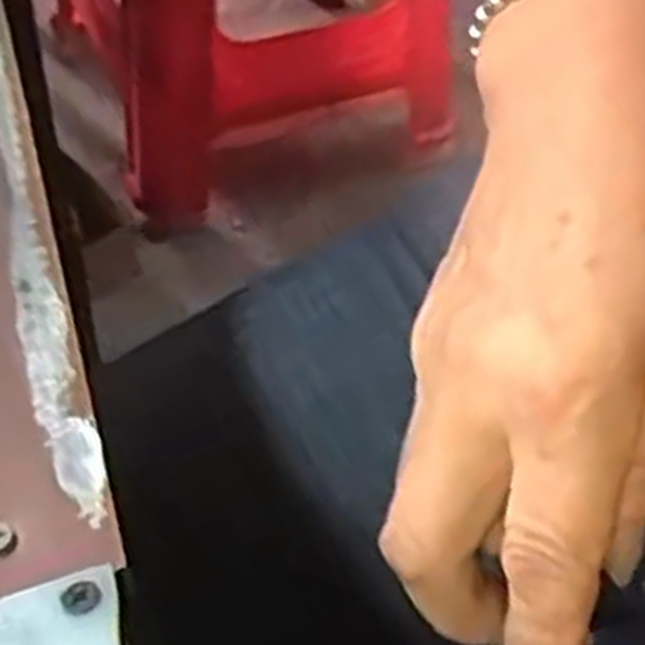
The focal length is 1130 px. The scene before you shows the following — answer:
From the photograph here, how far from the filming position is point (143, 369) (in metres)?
0.41

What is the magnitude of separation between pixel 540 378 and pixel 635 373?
20 mm

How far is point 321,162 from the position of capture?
118.8 cm

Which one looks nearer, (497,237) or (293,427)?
(497,237)

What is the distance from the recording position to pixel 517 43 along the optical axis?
28.1 cm

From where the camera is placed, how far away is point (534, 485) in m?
0.24

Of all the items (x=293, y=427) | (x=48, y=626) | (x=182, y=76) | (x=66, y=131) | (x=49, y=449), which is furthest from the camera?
(x=66, y=131)

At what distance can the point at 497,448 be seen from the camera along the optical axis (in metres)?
0.25

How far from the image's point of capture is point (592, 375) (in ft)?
0.76

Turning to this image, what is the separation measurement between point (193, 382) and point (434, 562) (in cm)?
15.9

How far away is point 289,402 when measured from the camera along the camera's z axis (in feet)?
1.29

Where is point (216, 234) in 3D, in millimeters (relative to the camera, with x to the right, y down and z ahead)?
(-110, -94, 1195)

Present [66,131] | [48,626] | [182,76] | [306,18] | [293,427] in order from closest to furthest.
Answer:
[48,626] → [293,427] → [182,76] → [66,131] → [306,18]

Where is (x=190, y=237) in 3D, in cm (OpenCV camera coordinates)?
(-13.5, -9.0, 119.0)

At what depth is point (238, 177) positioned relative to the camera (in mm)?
1168

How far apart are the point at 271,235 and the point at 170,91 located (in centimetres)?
21.5

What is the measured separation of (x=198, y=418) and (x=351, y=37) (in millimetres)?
781

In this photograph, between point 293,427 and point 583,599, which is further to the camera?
point 293,427

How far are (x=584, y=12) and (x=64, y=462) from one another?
0.16 m

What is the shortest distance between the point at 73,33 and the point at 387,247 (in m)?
1.07

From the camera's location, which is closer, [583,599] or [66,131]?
[583,599]

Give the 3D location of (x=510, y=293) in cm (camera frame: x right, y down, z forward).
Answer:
(4.1, -0.6, 24.7)

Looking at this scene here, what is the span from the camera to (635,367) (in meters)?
0.23
